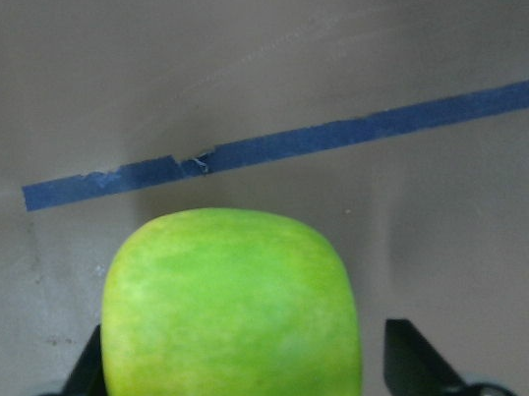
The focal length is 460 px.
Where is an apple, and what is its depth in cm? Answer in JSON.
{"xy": [230, 311], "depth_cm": 12.5}
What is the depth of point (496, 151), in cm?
17.1
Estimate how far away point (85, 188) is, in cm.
17.6
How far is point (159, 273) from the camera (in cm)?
13.2
